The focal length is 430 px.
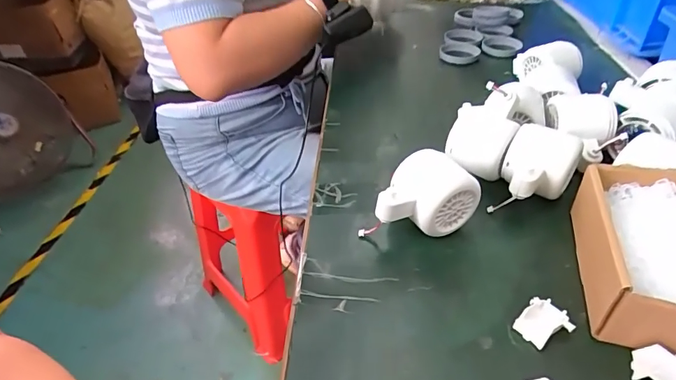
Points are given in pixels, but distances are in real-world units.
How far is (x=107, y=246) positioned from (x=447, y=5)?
122.2cm

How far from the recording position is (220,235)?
3.551 ft

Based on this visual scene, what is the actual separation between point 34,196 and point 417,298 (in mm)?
1616

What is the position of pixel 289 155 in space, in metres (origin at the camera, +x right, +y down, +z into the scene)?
(-0.082, -0.058, 0.720)

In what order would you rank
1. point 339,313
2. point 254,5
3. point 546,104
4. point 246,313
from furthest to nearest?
point 246,313
point 254,5
point 546,104
point 339,313

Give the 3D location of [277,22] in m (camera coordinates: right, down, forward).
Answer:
(-0.079, -0.218, 0.558)

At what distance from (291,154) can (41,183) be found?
1.232m

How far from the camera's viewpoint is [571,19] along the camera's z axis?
29.46 inches

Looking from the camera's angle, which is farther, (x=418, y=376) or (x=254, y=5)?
(x=254, y=5)

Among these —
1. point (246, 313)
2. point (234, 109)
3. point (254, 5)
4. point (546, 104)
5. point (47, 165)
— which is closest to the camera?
point (546, 104)

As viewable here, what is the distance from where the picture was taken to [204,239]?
1.098 meters

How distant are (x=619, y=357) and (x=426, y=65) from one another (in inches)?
19.60

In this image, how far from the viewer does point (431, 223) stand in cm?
33.7

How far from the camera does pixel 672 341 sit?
26.4 centimetres

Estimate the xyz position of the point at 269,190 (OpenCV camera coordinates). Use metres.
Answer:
(-0.115, 0.001, 0.725)

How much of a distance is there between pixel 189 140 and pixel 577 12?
0.716m

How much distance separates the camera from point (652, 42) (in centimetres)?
59.6

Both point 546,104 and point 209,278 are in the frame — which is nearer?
point 546,104

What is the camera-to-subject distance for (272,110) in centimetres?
72.3

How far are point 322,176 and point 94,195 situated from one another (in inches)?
55.76

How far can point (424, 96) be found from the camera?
68.3cm

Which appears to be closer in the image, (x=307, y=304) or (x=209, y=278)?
(x=307, y=304)

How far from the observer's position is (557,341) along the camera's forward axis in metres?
0.284
